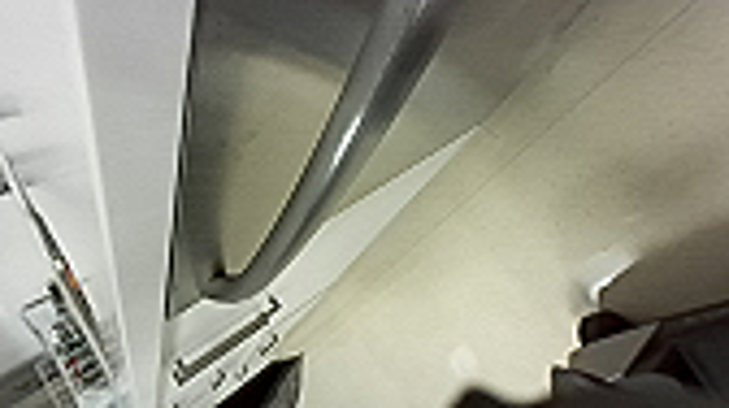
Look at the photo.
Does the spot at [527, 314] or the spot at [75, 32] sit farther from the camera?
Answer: the spot at [527, 314]
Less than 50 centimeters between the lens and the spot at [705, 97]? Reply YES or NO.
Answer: NO
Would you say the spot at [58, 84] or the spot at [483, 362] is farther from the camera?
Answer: the spot at [483, 362]
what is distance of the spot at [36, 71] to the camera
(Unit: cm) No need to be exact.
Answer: 12 centimeters
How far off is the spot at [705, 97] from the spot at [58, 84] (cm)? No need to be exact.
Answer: 90 centimeters
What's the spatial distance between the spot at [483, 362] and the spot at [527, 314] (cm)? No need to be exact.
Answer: 30 centimeters
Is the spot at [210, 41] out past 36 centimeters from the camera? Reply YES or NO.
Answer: NO
